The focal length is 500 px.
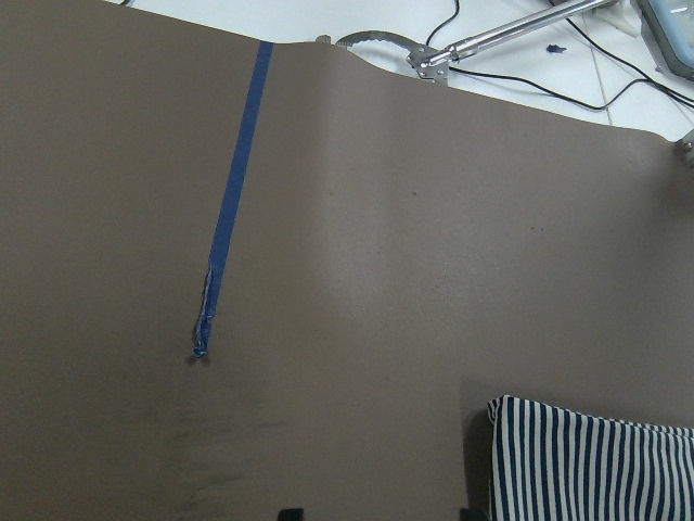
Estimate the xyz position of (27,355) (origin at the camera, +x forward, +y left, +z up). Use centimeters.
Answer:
(24.9, 15.8, -4.6)

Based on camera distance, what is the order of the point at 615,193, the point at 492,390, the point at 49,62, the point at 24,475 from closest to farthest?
1. the point at 24,475
2. the point at 492,390
3. the point at 49,62
4. the point at 615,193

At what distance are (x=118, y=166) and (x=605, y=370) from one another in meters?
0.333

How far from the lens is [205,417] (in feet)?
0.837

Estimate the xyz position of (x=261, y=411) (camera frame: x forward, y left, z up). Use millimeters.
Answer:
(263, 45, -77)

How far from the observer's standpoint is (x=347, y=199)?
339 millimetres

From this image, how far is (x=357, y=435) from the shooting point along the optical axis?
0.269 m

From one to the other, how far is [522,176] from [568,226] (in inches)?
2.02

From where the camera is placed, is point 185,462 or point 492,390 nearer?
point 185,462

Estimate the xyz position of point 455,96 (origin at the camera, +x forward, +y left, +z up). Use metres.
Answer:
(0.412, -0.089, 0.137)

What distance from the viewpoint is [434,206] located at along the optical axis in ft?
1.161

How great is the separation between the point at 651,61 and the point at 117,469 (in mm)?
805

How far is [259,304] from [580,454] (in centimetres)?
20.2

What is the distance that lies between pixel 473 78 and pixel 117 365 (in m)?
0.504

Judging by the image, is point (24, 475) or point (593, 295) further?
point (593, 295)

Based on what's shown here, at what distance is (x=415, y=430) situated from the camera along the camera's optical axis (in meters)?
0.278

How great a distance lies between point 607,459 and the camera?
289 mm

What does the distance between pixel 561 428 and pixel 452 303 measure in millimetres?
94

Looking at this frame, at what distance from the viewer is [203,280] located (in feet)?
0.947

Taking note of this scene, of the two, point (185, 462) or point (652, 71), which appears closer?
point (185, 462)

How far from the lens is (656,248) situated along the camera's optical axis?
38.6 centimetres

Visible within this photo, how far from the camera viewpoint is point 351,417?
273mm

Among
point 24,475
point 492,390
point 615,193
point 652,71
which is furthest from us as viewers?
point 652,71
